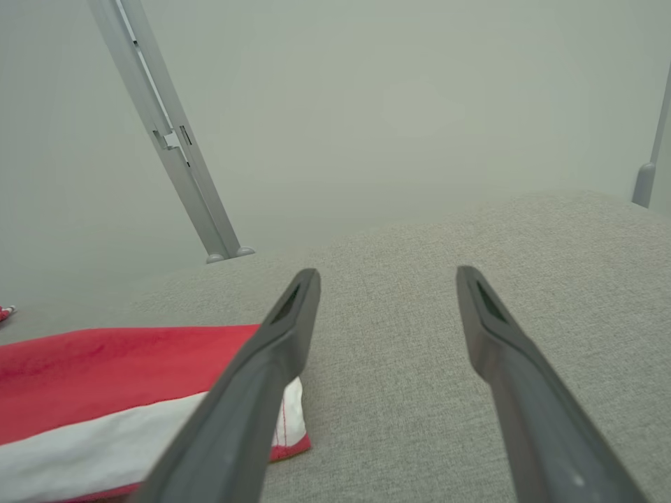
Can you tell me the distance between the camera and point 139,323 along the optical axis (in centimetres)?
35.5

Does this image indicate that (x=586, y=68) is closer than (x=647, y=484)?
No

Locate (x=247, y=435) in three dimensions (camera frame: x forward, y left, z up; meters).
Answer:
(0.065, 0.016, -0.034)

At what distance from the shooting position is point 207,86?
62.5 cm

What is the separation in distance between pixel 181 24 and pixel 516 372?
70.8 centimetres

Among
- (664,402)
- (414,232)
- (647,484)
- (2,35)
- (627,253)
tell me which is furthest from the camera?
(2,35)

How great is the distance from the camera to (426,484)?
170mm

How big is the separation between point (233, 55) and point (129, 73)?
17.8cm

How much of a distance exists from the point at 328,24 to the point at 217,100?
0.234 metres

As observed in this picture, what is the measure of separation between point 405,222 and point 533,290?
7.77 inches

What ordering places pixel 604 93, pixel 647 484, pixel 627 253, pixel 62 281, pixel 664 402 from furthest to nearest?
pixel 62 281 → pixel 604 93 → pixel 627 253 → pixel 664 402 → pixel 647 484

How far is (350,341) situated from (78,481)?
0.169m

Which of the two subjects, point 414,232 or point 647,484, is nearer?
point 647,484

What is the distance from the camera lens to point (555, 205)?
0.391 metres

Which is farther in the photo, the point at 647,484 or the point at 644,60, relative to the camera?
the point at 644,60

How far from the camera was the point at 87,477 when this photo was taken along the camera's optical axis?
0.181 meters

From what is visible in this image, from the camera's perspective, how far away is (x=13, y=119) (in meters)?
0.648

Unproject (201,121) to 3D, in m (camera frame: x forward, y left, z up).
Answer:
(0.653, 0.240, 0.236)

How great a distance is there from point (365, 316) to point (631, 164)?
2.637 ft

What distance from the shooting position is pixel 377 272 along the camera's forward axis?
13.29 inches

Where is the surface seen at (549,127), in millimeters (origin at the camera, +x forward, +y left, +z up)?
(660, -439, 255)

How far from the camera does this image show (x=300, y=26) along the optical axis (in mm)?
581

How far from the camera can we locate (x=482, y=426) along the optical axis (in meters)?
0.186
